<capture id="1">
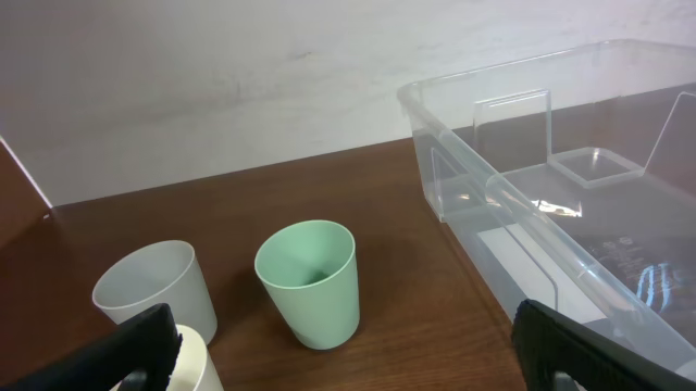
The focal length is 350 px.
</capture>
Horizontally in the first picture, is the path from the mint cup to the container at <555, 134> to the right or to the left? right
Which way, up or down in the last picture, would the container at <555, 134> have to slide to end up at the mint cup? down
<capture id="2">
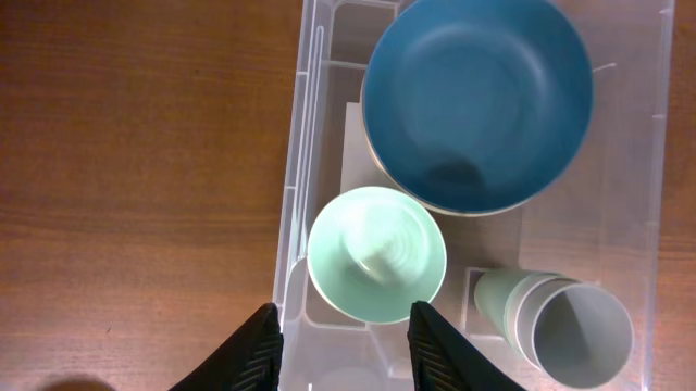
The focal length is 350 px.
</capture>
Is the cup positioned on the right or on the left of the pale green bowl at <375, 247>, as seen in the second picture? right
